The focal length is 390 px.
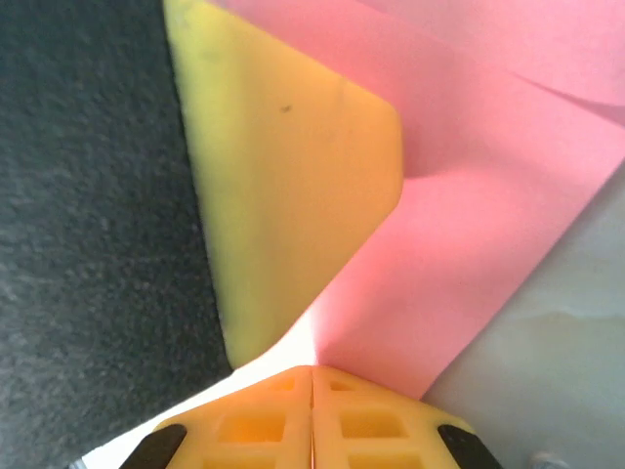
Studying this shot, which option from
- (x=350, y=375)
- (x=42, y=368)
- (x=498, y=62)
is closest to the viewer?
(x=42, y=368)

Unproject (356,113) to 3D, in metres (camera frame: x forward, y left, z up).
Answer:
(0.054, -0.006, 0.018)

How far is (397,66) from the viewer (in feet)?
0.214

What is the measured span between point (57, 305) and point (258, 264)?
0.062ft

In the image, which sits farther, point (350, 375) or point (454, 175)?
point (350, 375)

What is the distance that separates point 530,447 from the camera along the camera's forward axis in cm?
6.2

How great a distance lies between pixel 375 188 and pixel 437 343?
0.103 ft

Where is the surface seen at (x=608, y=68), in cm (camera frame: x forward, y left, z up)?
(4.7, -3.7, 2.1)

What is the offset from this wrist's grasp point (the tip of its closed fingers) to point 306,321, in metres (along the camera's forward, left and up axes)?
(-0.001, 0.002, 0.015)

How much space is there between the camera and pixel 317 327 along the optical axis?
9.0 cm

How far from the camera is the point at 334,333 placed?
8.7 centimetres

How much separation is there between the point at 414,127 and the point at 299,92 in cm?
2.9

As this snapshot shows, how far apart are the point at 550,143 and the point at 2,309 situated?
0.209 ft

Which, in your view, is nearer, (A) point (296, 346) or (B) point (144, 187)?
(B) point (144, 187)

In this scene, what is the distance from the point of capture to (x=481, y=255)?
0.204ft

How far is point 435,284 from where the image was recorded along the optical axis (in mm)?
69

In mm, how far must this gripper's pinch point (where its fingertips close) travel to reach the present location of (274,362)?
15

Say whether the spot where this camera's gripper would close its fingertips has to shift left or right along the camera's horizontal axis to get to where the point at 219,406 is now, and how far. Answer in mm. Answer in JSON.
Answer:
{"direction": "left", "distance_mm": 18}

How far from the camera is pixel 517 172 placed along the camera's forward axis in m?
0.056

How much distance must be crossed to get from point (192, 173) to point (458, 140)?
0.144 ft

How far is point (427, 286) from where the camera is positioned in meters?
0.070

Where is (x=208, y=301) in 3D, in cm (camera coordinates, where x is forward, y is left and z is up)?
(3.9, 1.1, -0.6)

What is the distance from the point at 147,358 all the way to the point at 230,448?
3.0 cm

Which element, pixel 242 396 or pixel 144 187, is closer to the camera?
pixel 144 187

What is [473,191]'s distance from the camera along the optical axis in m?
0.061

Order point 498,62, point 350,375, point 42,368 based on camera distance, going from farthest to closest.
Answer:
1. point 350,375
2. point 498,62
3. point 42,368
